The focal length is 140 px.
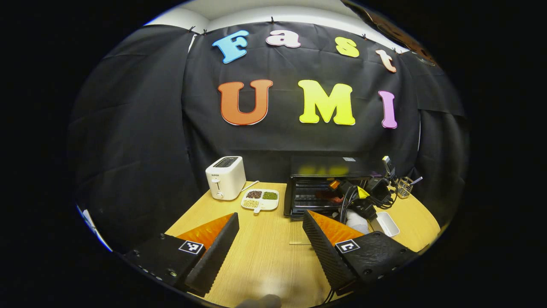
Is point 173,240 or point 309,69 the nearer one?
point 173,240

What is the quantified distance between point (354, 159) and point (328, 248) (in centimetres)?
54.2

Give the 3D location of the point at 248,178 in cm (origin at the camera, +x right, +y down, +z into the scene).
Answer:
(-13.3, 13.8, 76.2)

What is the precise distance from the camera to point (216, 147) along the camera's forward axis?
0.73 metres

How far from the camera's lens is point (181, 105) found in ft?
2.02

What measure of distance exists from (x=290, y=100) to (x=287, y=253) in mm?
746

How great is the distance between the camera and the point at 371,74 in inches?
21.43

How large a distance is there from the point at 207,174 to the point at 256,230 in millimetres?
295

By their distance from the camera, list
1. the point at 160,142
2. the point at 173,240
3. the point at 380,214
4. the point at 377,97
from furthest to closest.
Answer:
the point at 377,97 > the point at 160,142 > the point at 380,214 > the point at 173,240

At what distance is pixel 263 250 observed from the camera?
11.67 inches

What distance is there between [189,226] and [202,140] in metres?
0.55

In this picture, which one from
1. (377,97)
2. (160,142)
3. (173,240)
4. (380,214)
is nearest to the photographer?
(173,240)

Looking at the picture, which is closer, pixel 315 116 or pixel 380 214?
pixel 380 214

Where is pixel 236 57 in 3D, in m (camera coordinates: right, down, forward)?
(-0.210, -0.677, 0.592)

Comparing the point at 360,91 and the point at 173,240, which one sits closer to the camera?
the point at 173,240

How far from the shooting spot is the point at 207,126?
68.8 cm

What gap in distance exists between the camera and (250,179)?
76.3 cm

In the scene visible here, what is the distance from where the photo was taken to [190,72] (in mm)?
562

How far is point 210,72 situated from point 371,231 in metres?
1.15

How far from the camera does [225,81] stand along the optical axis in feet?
2.10

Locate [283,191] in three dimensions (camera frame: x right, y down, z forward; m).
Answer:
(0.052, 0.178, 0.608)

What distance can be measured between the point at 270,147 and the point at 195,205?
489 mm

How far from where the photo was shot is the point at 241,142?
2.353 feet
